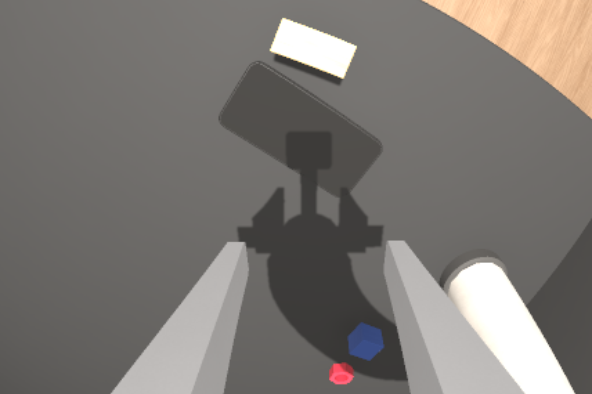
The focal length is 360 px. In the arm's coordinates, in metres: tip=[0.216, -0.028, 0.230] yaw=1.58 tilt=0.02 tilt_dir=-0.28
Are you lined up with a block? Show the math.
Block: pixel (313, 47)
Spot straight below the gripper: (316, 116)
Offset right in the picture ≈ -0.002 m
Offset up in the picture ≈ 0.065 m
Picture right, in the arm's axes = (cos(yaw), sin(yaw)) = (cos(1.58), sin(1.58)) = (-0.009, 1.000)
Picture up, in the arm's axes = (-sin(yaw), cos(yaw)) = (-1.000, -0.009)
Move = offset right × picture right + offset up × picture up = -0.002 × (-0.009, 1.000) + 0.065 × (-1.000, -0.009) = (-0.065, -0.003) m
New position = tip + move = (0.216, -0.028) + (-0.065, -0.003) = (0.151, -0.031) m
Length of the move = √((-0.065)² + (-0.003)²) = 0.065 m
Lined up (within 0.02 m)? 0.065 ≥ 0.02, so no
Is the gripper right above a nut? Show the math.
Nut: pixel (340, 369)
Spot straight below the gripper: (316, 116)
Offset right in the picture ≈ 0.034 m
Offset up in the picture ≈ -0.363 m
Picture right, in the arm's axes = (cos(yaw), sin(yaw)) = (cos(1.58), sin(1.58)) = (-0.009, 1.000)
Picture up, in the arm's axes = (-sin(yaw), cos(yaw)) = (-1.000, -0.009)
Move = offset right × picture right + offset up × picture up = 0.034 × (-0.009, 1.000) + (-0.363) × (-1.000, -0.009) = (0.363, 0.037) m
New position = tip + move = (0.216, -0.028) + (0.363, 0.037) = (0.579, 0.009) m
Length of the move = √(0.363² + 0.037²) = 0.365 m
Lined up (within 0.02 m)? 0.365 ≥ 0.02, so no
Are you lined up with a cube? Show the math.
Cube: pixel (365, 342)
Spot straight below the gripper: (316, 116)
Offset right in the picture ≈ 0.061 m
Offset up in the picture ≈ -0.277 m
Picture right, in the arm's axes = (cos(yaw), sin(yaw)) = (cos(1.58), sin(1.58)) = (-0.009, 1.000)
Picture up, in the arm's axes = (-sin(yaw), cos(yaw)) = (-1.000, -0.009)
Move = offset right × picture right + offset up × picture up = 0.061 × (-0.009, 1.000) + (-0.277) × (-1.000, -0.009) = (0.276, 0.063) m
New position = tip + move = (0.216, -0.028) + (0.276, 0.063) = (0.492, 0.035) m
Length of the move = √(0.276² + 0.063²) = 0.283 m
Lined up (within 0.02 m)? 0.283 ≥ 0.02, so no
